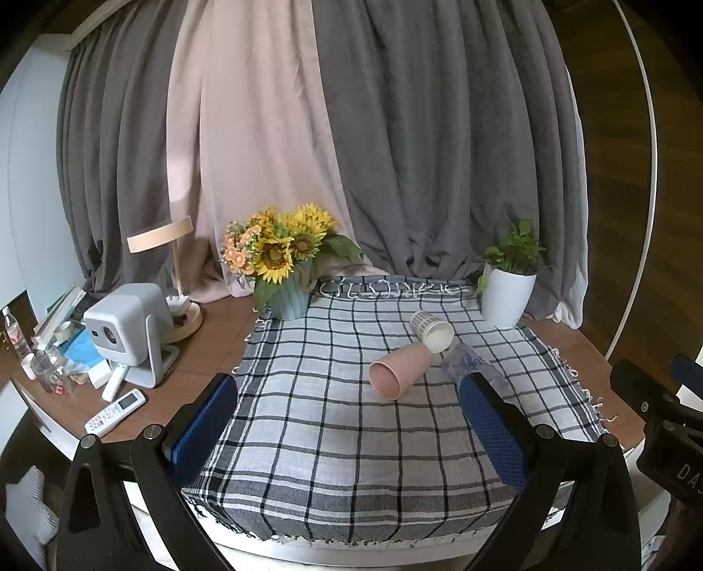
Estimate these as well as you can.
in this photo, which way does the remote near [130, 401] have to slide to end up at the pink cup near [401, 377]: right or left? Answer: right
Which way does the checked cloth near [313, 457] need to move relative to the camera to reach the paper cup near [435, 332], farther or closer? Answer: farther
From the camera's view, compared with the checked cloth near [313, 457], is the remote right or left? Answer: left
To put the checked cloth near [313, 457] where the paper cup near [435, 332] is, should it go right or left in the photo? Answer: right
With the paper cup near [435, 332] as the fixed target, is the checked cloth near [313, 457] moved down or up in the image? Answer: up
